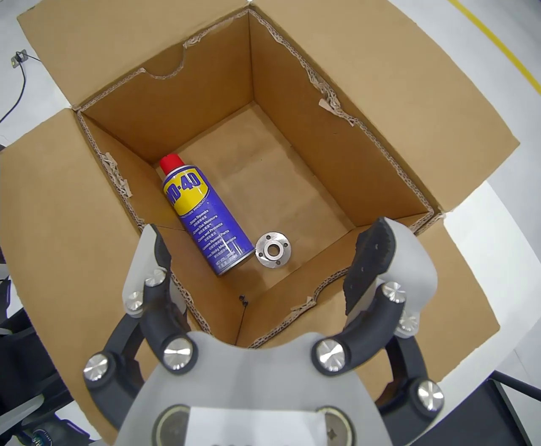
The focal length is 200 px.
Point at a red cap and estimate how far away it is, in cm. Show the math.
Position in the image: (172, 163)
Opposite edges: (161, 168), (180, 157)
Size in pixels = √((180 − 161)² + (168 − 157)²) = 22 px
Physical size ≈ 3.1 cm
Distance from the camera = focal length × physical size / size in pixels = 200 × 3.1 / 22 = 28.2 cm
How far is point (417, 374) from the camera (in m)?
0.06
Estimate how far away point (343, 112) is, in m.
0.20
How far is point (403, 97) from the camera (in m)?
0.19
